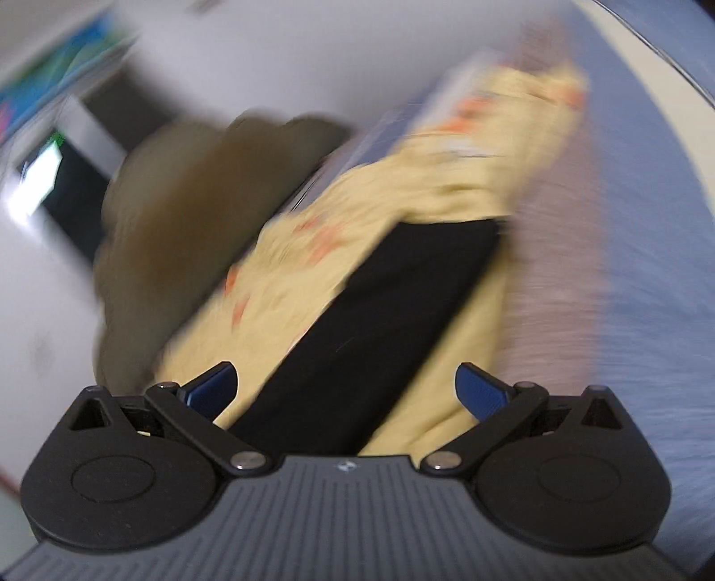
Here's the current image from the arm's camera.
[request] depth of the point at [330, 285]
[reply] Approx. 0.34 m.
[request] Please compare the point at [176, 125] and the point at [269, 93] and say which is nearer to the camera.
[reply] The point at [176, 125].
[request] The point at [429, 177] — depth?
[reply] Approx. 0.35 m.
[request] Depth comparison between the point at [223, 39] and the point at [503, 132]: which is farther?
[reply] The point at [223, 39].
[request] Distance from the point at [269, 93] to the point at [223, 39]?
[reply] Approx. 0.58 m.
